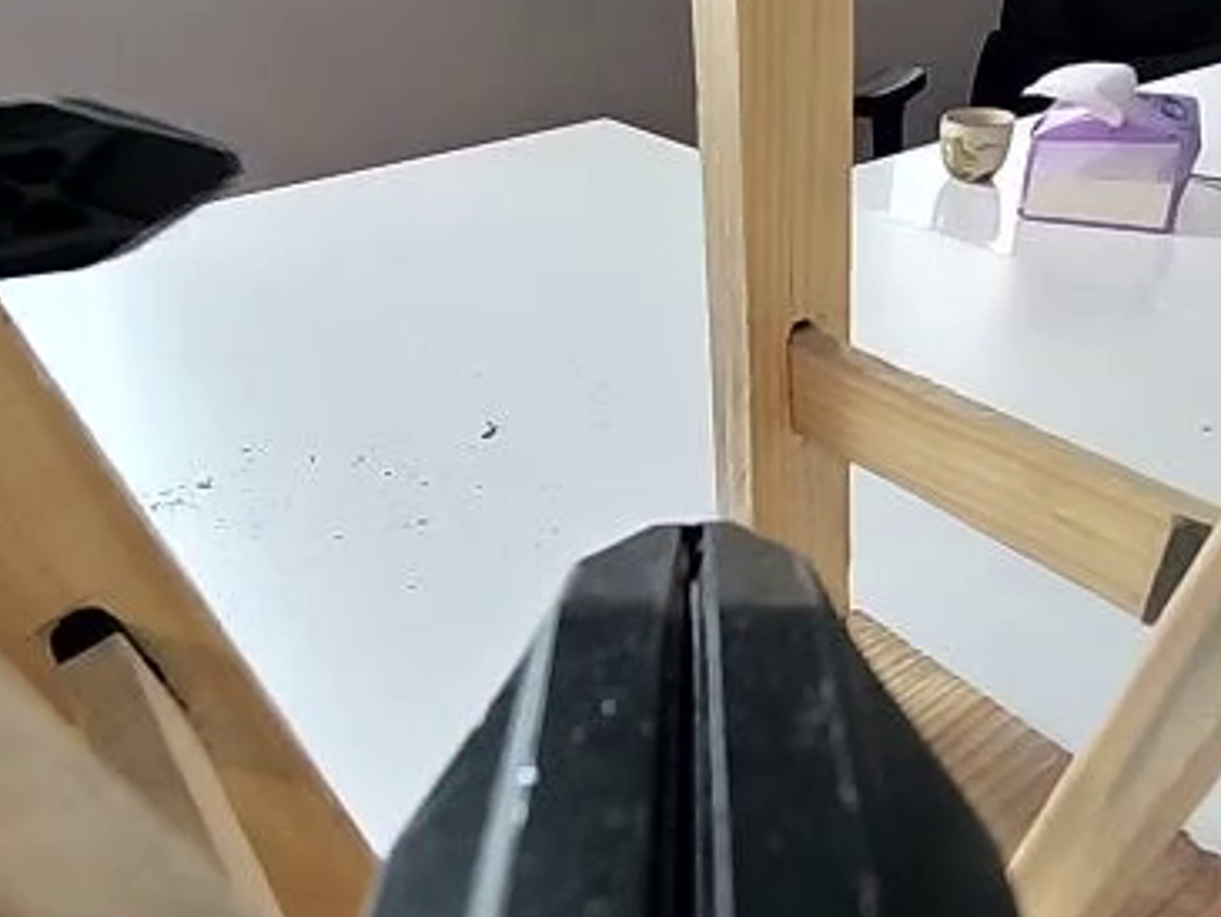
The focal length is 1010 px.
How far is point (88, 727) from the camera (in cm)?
13.2
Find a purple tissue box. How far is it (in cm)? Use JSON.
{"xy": [1095, 172], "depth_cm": 67.8}
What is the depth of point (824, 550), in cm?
26.4
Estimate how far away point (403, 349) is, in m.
0.56
